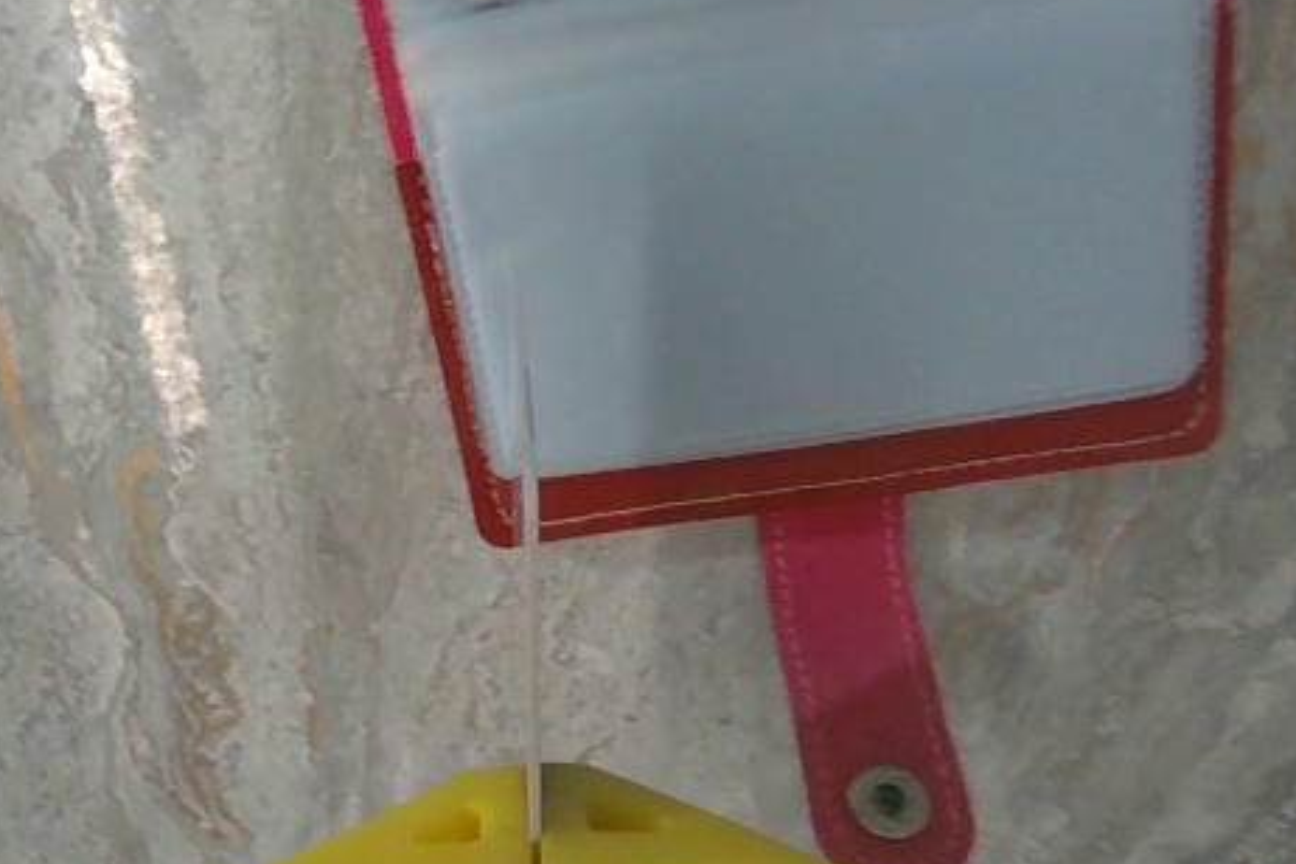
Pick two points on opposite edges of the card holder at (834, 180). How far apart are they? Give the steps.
Physical span ≈ 10.5 cm
Edge pixels: (394, 137), (1224, 137)
Span in pixels = 1224 - 394 = 830 px
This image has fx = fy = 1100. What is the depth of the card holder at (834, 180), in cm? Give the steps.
Depth = focal length × physical span / span in pixels = 1100 × 10.5 / 830 = 13.9 cm
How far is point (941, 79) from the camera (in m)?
0.133
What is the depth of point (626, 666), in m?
0.177
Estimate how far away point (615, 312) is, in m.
0.147
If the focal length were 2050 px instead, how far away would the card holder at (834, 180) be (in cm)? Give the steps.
Depth = focal length × physical span / span in pixels = 2050 × 10.5 / 830 = 25.9 cm
